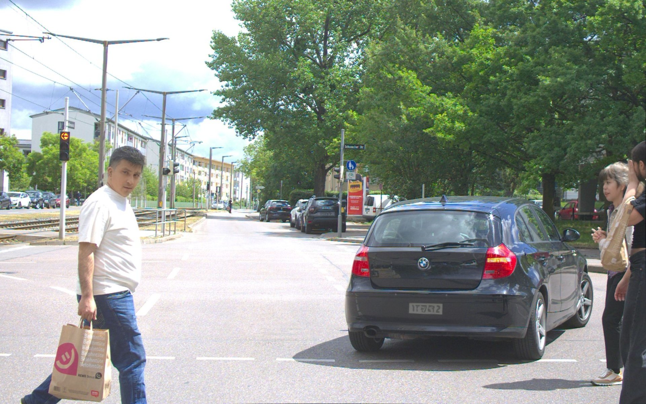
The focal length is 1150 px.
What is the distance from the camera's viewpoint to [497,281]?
374 inches

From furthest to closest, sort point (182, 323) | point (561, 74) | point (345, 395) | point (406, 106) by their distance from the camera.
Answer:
point (406, 106), point (561, 74), point (182, 323), point (345, 395)

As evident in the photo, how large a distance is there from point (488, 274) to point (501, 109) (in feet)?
111

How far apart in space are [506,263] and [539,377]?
0.97 meters

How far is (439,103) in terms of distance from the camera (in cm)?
4331

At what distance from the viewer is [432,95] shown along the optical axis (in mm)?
43470

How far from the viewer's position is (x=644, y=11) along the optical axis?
3402cm

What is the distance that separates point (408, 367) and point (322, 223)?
4158cm

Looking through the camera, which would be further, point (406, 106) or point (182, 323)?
point (406, 106)

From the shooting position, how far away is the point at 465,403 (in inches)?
318

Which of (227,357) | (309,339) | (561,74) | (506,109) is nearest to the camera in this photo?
(227,357)

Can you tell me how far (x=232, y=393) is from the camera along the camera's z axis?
839 cm

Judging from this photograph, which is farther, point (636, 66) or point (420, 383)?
point (636, 66)

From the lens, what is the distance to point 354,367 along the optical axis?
9.70m

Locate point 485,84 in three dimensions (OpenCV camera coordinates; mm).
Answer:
(6267, -4292, 43881)

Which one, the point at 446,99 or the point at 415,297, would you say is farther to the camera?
the point at 446,99

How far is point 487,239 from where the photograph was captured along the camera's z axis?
9.97m

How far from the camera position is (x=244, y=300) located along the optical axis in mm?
15490

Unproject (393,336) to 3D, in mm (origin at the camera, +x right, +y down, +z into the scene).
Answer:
(607, 1151, 9636)

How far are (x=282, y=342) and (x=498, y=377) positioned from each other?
2664mm

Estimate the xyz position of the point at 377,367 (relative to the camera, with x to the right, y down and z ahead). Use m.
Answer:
(0.48, 1.43, 9.76)

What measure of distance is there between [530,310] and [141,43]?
54.1 m

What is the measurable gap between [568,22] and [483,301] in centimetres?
2922
